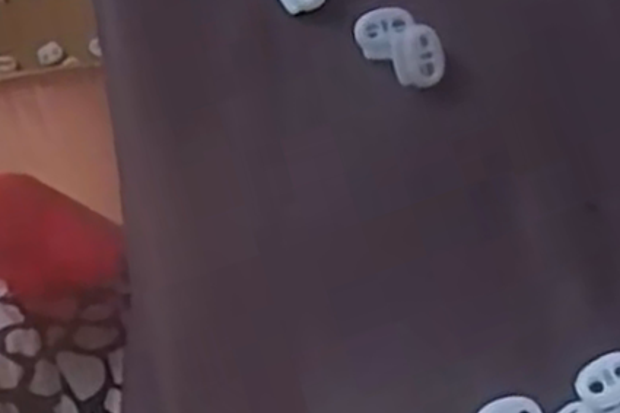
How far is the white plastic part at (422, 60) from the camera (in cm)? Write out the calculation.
Opposite edges: (418, 23), (418, 90)
True size ~ 2.5 cm
Apparent size = 90 - 23 = 67 px
Focal length ~ 1020 px
Distance = focal length * true size / apparent size = 1020 * 2.5 / 67 = 38.1 cm
